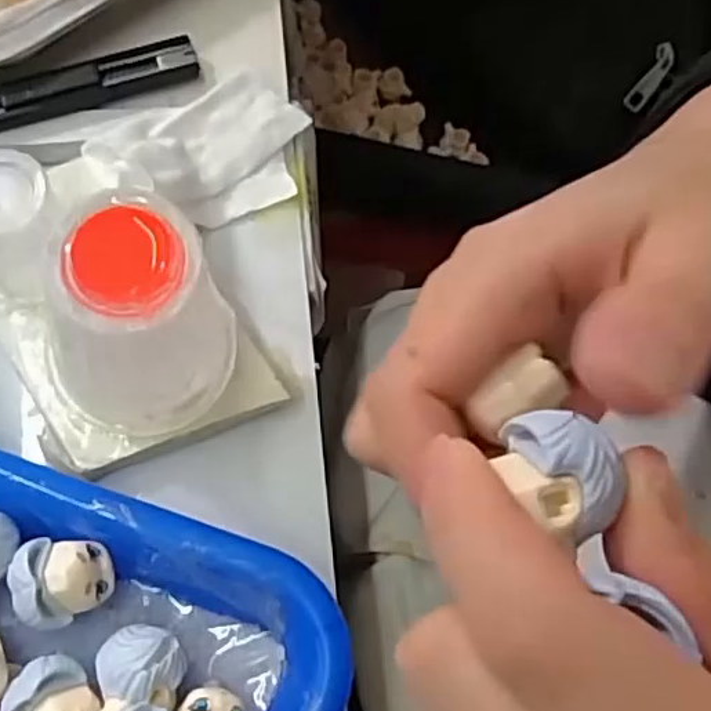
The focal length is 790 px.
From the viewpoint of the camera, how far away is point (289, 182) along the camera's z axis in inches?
11.19

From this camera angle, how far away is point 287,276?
276 mm

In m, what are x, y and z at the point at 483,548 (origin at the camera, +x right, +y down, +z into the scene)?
(0.018, 0.030, 0.124)

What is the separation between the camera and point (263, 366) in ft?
0.828

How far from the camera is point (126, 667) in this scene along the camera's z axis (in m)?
0.193

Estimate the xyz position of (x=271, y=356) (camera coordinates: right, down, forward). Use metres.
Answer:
(-0.029, 0.001, 0.255)

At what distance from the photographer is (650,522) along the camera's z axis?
0.453ft

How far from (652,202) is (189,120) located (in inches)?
6.36

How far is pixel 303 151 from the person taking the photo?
29.1cm

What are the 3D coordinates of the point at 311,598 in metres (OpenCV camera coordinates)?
(-0.013, 0.067, 0.213)

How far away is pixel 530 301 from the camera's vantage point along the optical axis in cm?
17.1

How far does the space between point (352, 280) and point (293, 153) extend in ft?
1.364

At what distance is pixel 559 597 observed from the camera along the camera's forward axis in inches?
4.56

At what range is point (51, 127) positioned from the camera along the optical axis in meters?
0.277
